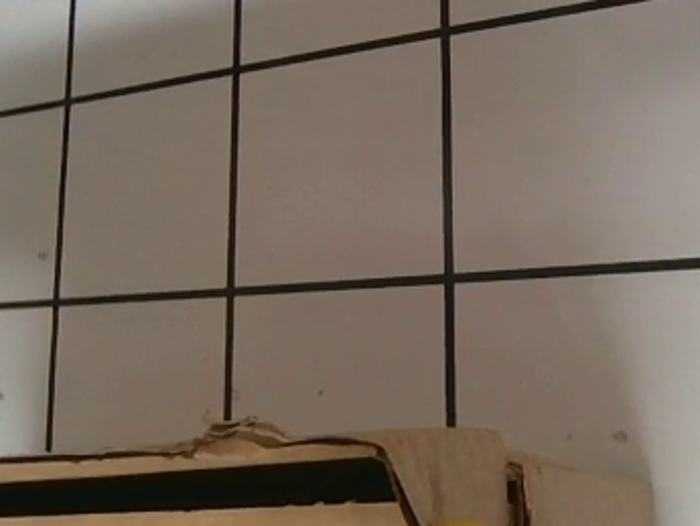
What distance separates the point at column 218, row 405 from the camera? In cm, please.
The camera is 34.6 cm from the point at column 218, row 405.
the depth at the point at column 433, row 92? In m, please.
0.320 m, roughly.
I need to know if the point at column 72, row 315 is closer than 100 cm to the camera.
yes
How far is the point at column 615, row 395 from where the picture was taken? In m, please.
Estimated at 0.272 m.
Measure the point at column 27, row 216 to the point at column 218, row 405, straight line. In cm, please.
Around 14.9 cm.
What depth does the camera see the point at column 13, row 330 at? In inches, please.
About 15.9 in from the camera.
